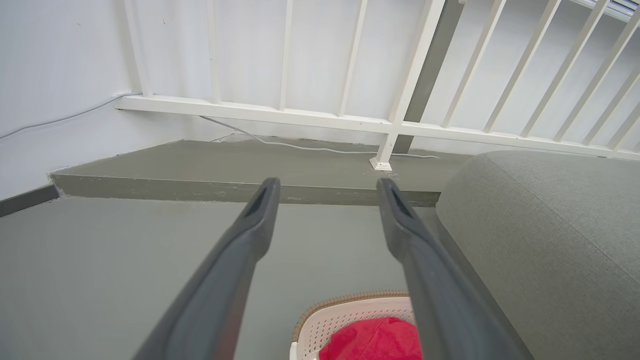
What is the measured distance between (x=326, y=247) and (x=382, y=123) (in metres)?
0.435

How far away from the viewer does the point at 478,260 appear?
532mm

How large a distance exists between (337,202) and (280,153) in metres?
0.276

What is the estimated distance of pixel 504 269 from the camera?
0.471 metres

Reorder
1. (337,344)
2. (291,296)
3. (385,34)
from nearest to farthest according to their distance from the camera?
(337,344)
(291,296)
(385,34)

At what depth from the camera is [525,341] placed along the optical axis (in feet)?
1.371

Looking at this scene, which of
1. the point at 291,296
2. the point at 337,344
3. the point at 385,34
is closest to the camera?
the point at 337,344

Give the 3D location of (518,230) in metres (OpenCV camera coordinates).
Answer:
(0.380, 0.111, 0.456)

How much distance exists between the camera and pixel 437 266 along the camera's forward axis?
6.9 centimetres

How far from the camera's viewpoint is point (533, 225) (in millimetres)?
434

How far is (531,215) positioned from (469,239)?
144mm

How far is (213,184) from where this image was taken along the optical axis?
0.702m

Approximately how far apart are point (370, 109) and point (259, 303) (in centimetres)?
83.0

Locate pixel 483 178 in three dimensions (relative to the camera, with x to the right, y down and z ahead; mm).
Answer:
(374, 13, 552)

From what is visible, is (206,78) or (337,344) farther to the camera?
(206,78)

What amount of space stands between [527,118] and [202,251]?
4.141 ft

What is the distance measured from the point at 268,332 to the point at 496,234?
1.638ft

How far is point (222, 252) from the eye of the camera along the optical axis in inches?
3.00

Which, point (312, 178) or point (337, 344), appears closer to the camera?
point (337, 344)

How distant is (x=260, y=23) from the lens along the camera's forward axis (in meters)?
0.809

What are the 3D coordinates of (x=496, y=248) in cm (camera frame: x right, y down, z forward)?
(36.3, 15.6, 49.2)

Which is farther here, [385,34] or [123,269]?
[385,34]

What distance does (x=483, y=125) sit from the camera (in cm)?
102.3
